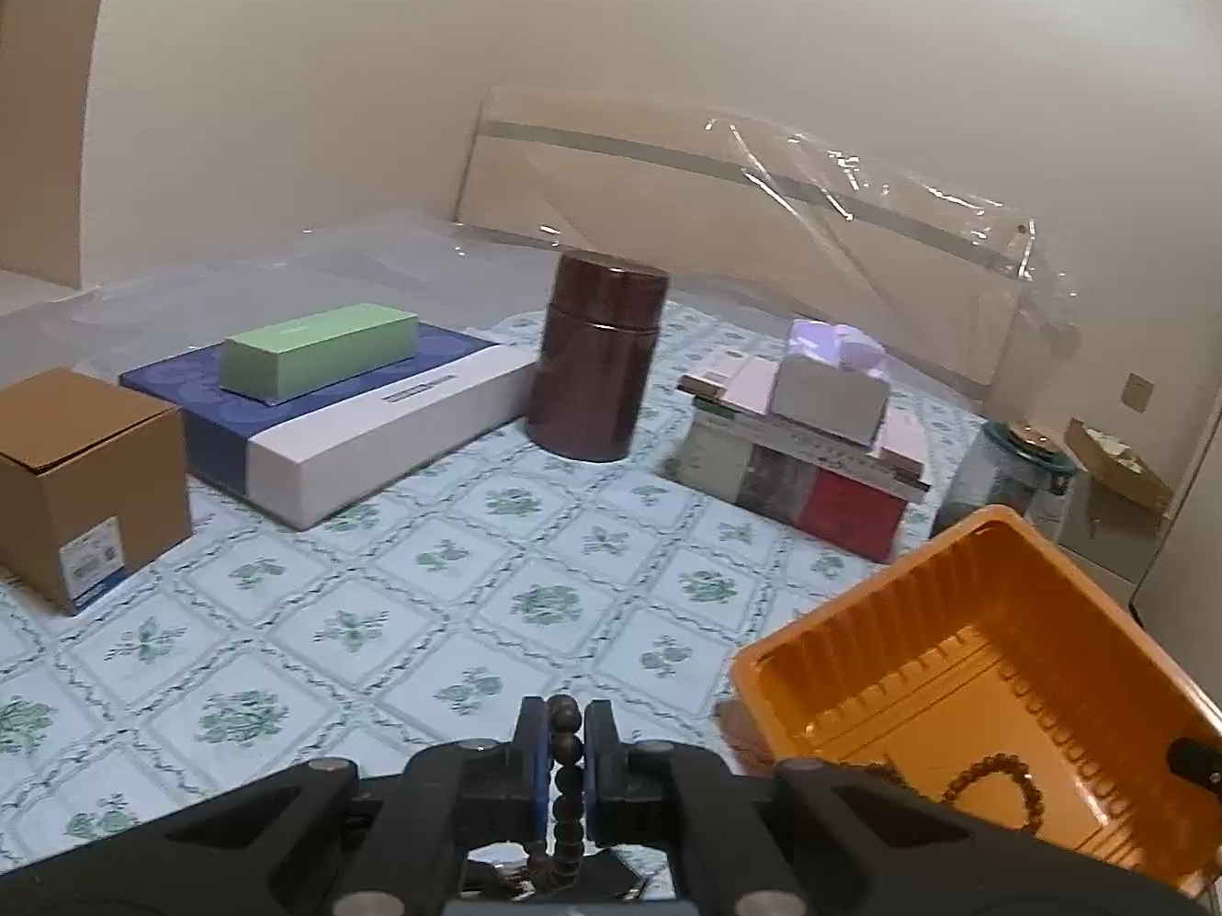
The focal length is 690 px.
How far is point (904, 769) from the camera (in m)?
0.34
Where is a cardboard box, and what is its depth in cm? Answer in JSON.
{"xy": [70, 469], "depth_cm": 31.2}
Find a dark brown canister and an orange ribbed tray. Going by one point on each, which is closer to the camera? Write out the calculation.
Dark brown canister: pixel (600, 332), depth ≈ 59.9 cm
Orange ribbed tray: pixel (983, 643), depth ≈ 37.9 cm
Comparison: 37.9 < 59.9
Closer to the camera: orange ribbed tray
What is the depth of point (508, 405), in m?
0.67
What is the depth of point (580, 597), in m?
0.46
